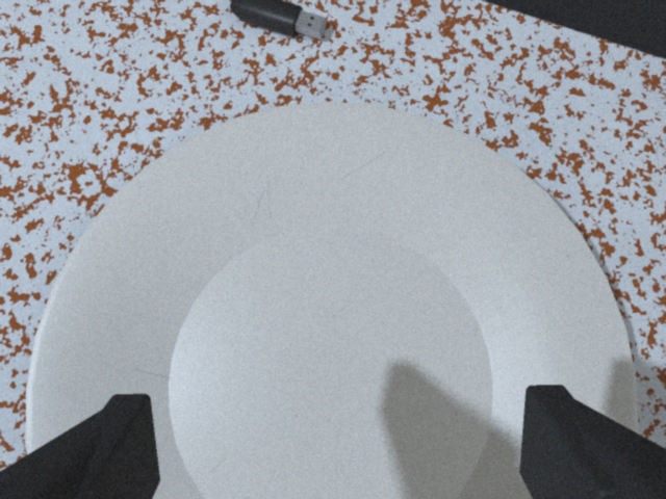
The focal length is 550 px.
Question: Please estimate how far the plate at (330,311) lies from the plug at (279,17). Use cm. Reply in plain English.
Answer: Close to 13.3 centimeters.

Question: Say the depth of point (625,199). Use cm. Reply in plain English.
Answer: That's 24.0 centimeters.

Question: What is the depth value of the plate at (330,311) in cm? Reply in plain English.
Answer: Roughly 22.9 centimeters.

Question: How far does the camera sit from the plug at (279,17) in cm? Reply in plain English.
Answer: That's 24.8 centimeters.

